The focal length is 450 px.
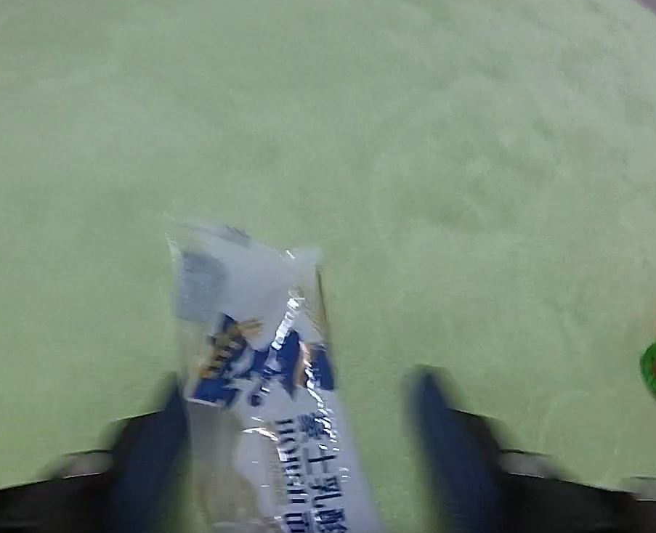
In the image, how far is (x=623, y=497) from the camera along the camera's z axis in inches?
2.56

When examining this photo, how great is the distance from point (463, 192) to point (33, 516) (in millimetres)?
179

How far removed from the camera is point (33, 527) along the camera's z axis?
56 millimetres

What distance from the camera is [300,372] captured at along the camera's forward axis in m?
0.116

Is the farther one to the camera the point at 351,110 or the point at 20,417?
the point at 351,110

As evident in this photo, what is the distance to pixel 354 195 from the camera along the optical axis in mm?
173

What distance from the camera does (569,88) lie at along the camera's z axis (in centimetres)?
24.9

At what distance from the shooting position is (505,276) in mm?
153

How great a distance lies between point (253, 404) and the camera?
11.0 centimetres

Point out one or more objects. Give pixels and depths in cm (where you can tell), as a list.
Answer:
- pale green bed (305,88): 22.1 cm
- crinkled white-and-blue plastic bread wrapper (283,452)

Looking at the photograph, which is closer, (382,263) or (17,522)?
(17,522)

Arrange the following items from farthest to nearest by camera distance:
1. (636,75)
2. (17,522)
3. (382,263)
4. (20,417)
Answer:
(636,75) → (382,263) → (20,417) → (17,522)

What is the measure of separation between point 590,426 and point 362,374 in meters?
0.077

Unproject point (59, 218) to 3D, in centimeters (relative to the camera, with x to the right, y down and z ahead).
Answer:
(-11.0, -2.0, 16.1)

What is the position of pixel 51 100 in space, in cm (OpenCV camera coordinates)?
(-16.3, -10.0, 21.8)

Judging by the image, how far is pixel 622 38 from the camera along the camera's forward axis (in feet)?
1.068

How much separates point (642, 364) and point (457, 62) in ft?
0.669

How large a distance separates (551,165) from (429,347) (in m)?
0.123
